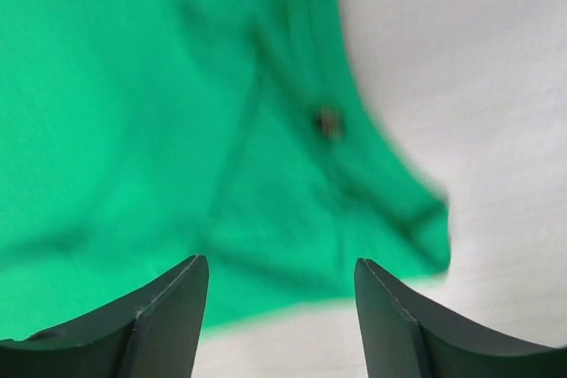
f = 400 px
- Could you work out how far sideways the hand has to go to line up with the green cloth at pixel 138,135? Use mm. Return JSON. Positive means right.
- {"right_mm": -87}
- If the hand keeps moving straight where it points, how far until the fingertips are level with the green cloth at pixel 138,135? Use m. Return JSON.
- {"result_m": 0.110}
